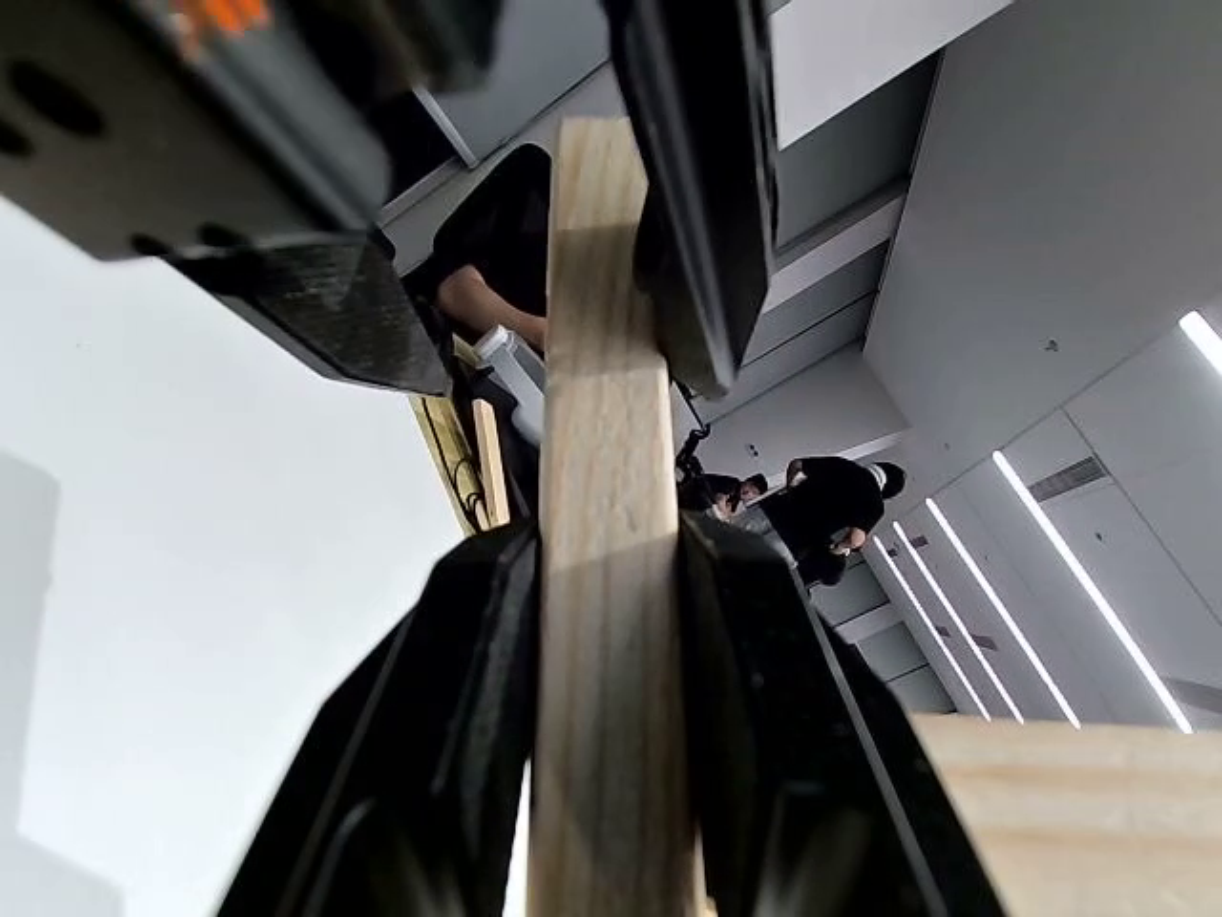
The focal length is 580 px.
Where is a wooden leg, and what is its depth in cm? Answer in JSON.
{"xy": [613, 820], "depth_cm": 7.4}
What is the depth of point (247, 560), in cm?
26.2
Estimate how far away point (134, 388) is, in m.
0.25
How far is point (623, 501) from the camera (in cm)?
9.0
